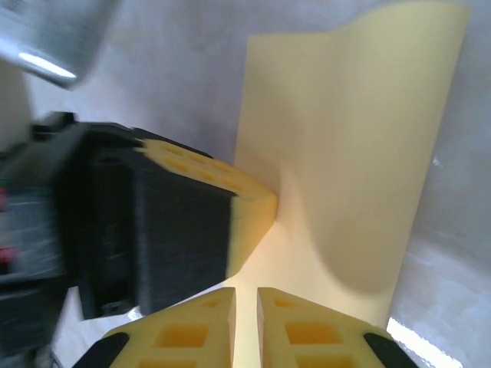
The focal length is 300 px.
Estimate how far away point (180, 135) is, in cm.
17.0
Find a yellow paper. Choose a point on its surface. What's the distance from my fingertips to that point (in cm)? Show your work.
Where the fingertips would meet: pixel (247, 301), depth: about 9.3 cm
Yellow paper: pixel (343, 105), depth: about 11.8 cm
Ahead = object depth - fingertip depth = 11.8 - 9.3 = 2.5 cm
Right of the fingertips: about 3.8 cm
Down from the fingertips: about -6.7 cm
Straight-line distance = sqrt(ahead^2 + right^2 + down^2) = sqrt(2.5^2 + 3.8^2 + (-6.7)^2) = 8.1 cm
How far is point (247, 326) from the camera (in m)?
0.162
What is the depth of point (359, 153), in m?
0.117
